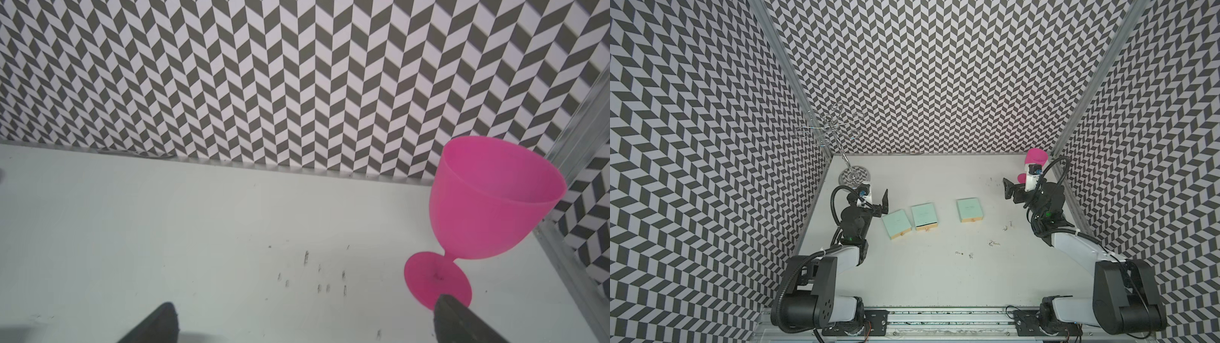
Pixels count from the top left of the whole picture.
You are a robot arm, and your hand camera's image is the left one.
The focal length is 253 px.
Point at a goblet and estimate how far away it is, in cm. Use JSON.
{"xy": [490, 204], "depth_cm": 18.8}
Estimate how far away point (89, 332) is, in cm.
27.8
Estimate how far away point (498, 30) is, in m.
0.328
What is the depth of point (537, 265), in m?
0.331
